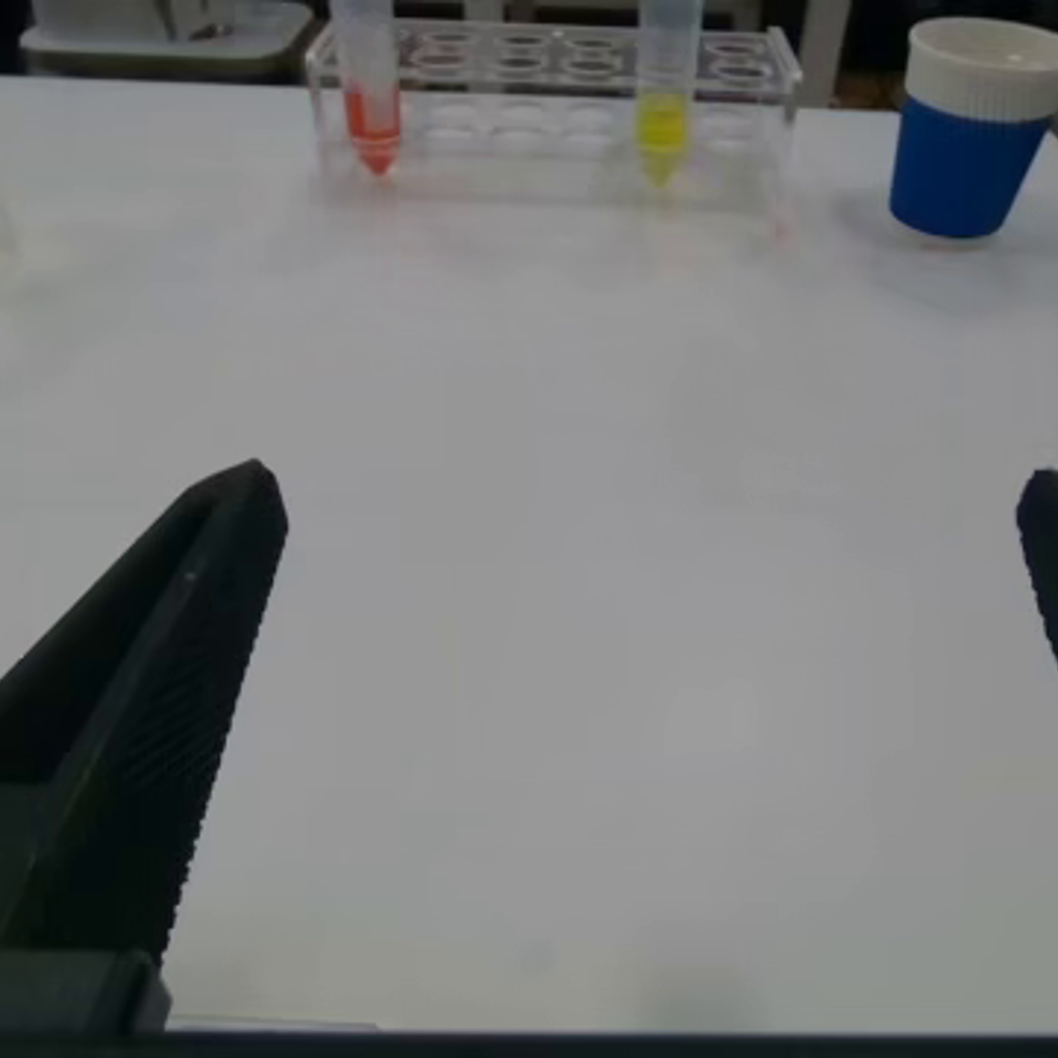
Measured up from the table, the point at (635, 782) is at 0.000 meters.
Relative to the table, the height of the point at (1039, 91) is 0.083 meters.
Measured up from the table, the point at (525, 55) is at 0.058 meters.
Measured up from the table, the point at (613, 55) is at 0.059 meters.
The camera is 0.228 meters above the table.
